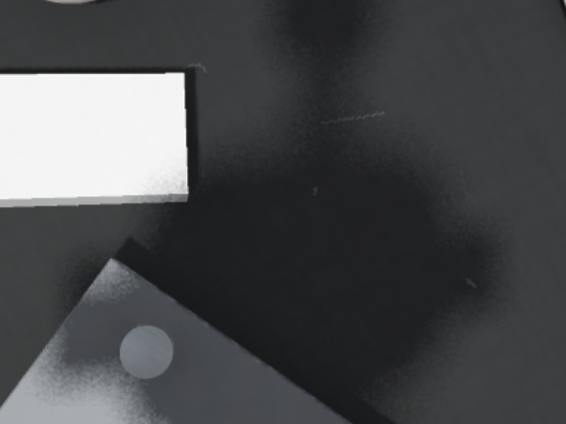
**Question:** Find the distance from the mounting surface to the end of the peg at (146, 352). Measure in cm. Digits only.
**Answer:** 1.6

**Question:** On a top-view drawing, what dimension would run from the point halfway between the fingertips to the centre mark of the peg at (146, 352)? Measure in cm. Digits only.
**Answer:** 2.9

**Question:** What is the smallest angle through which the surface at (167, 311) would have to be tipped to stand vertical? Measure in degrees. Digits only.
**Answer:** 90

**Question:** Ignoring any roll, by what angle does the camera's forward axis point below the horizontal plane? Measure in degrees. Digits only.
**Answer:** 80

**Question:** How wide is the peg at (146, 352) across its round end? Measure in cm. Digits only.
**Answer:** 1.3

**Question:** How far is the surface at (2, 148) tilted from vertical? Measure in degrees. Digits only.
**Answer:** 90

